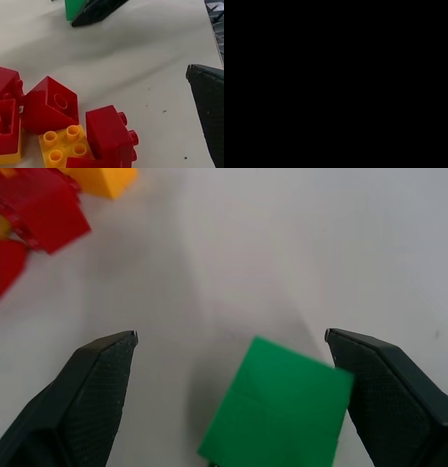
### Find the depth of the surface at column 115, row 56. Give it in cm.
approx. 29.9 cm

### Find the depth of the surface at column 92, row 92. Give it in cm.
approx. 26.1 cm

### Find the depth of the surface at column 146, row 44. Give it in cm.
approx. 31.6 cm

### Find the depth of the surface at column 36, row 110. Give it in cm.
approx. 20.6 cm

